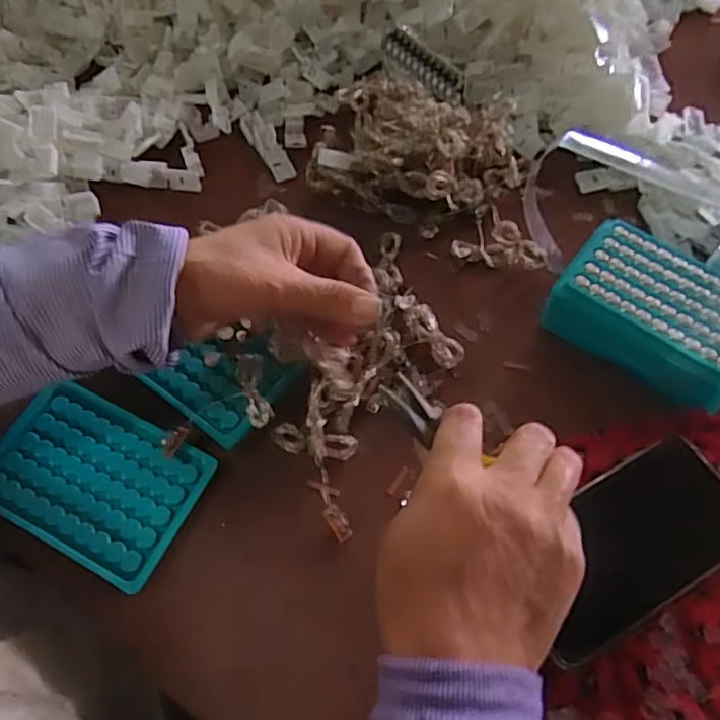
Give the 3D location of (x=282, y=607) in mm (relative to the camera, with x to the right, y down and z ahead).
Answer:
(-49, 153, 354)

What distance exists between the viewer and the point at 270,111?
567 mm

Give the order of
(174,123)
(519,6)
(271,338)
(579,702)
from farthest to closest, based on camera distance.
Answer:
1. (519,6)
2. (174,123)
3. (271,338)
4. (579,702)

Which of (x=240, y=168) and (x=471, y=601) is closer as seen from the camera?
(x=471, y=601)

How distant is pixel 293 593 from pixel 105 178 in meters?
0.38

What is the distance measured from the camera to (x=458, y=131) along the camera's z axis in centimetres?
45.2

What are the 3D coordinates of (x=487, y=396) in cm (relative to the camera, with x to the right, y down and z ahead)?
(8.9, 2.7, 43.9)

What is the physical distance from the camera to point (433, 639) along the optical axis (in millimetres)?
247

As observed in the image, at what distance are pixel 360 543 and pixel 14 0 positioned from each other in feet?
2.04

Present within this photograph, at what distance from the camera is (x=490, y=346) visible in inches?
18.20

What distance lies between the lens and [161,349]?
298mm

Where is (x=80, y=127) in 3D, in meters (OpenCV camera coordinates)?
(-0.240, -0.198, 0.481)

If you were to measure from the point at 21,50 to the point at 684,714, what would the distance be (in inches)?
28.47

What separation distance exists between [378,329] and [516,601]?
21.7 centimetres

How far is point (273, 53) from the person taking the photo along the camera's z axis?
1.789 feet

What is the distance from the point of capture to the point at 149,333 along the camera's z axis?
291 mm

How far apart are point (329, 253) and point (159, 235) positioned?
10.7 centimetres

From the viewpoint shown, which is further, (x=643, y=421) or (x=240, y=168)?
(x=240, y=168)

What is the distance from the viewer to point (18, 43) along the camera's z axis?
1.732ft

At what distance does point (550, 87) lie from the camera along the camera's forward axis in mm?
611

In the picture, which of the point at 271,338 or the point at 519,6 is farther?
the point at 519,6

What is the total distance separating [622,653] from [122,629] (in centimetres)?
29.3

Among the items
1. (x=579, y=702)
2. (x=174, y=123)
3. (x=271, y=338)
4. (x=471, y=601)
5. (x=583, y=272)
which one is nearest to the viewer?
(x=471, y=601)
